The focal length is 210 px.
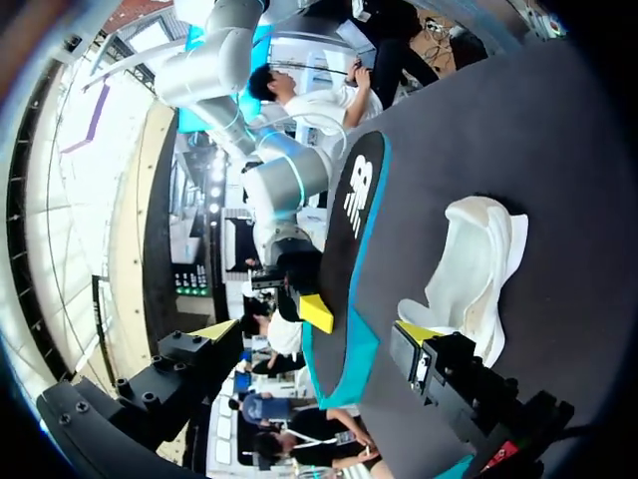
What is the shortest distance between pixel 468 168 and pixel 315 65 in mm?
2420

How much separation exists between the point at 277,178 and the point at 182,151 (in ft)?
21.51

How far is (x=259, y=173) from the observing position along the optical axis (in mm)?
362

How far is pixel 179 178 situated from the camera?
5.10 meters

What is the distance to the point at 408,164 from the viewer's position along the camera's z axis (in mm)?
431

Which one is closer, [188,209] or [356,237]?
[356,237]

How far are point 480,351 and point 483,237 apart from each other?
146 mm

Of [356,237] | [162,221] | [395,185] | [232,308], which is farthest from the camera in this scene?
[232,308]

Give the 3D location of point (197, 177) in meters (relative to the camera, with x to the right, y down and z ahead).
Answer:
(-3.500, -1.966, 5.261)

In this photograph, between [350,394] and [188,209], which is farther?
[188,209]

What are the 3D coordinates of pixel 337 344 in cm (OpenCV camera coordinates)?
(1.7, 8.5, 16.4)

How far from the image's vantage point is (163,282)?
521.2 cm

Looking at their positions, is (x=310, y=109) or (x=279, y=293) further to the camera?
(x=310, y=109)

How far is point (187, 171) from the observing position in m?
5.12

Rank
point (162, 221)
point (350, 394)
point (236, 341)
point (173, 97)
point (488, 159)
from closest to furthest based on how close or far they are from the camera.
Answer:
point (236, 341) < point (488, 159) < point (173, 97) < point (350, 394) < point (162, 221)

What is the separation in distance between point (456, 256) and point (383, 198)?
1.140 ft

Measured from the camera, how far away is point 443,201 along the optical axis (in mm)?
332

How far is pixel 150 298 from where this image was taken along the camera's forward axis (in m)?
4.53

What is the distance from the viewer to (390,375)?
1.467 feet

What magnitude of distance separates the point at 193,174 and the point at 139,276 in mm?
3358

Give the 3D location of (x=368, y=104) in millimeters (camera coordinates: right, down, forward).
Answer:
(285, -781, 968)

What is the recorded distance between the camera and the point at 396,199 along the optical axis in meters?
0.49

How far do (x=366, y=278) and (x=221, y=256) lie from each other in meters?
6.15
